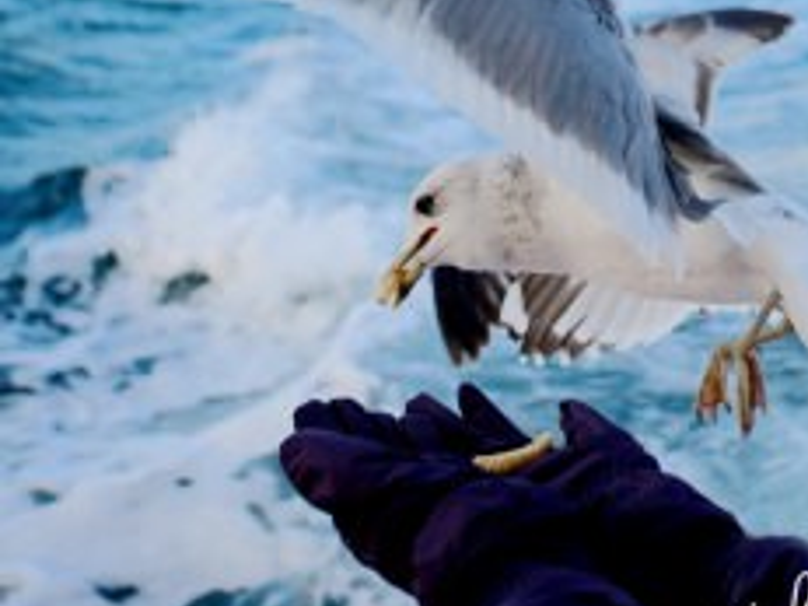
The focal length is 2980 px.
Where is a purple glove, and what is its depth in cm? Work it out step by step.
Location: (428, 509)
Edge pixels: (295, 425), (585, 565)
Size in pixels = √((585 − 295)² + (565 − 425)²) = 322 px
Real size ≈ 19.0 cm
Depth = focal length × real size ÷ size in pixels = 2980 × 19.0 ÷ 322 = 175.8 cm
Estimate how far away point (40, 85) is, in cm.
222.7
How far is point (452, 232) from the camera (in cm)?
176.6
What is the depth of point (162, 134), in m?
2.176
